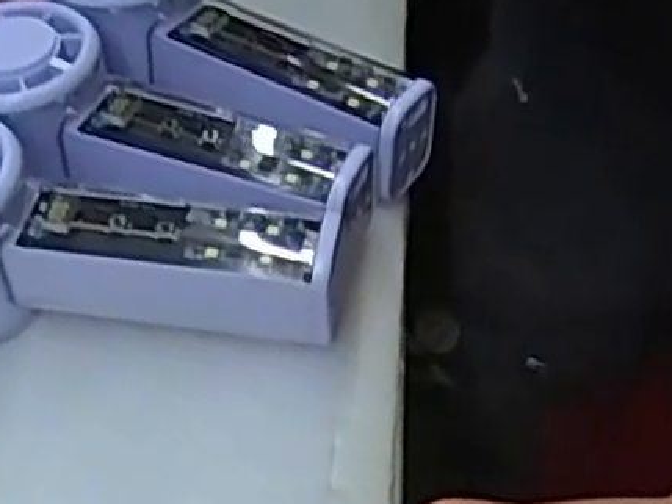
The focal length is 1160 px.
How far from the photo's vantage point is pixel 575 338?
60.6 cm

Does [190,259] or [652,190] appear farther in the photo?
[652,190]

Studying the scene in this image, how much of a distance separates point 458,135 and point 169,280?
0.295 meters

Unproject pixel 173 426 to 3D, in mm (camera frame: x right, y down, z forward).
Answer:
(-47, 51, 336)

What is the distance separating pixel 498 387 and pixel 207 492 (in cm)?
31.7

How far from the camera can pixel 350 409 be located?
33.4 centimetres

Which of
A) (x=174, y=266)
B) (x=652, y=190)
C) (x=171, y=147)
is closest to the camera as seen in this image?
(x=174, y=266)

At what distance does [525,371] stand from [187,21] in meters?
0.290

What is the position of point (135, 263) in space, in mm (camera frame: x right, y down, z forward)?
(-59, 4, 336)

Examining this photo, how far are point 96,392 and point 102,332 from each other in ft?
0.069

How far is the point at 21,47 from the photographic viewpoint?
0.378 metres

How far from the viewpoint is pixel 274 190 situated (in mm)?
354

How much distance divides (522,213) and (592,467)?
0.145 meters

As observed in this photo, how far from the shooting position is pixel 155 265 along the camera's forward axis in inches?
13.23

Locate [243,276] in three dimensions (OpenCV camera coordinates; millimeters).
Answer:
(-27, 7, 333)

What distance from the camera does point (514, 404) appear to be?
622mm

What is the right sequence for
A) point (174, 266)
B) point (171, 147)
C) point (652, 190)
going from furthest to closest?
point (652, 190), point (171, 147), point (174, 266)

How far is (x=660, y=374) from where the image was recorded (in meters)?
0.614

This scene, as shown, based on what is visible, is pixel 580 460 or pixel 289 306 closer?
pixel 289 306

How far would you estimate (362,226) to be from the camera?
0.372m

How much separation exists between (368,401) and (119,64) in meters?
0.154

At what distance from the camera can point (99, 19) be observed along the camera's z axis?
0.400 metres

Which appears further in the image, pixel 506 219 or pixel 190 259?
pixel 506 219
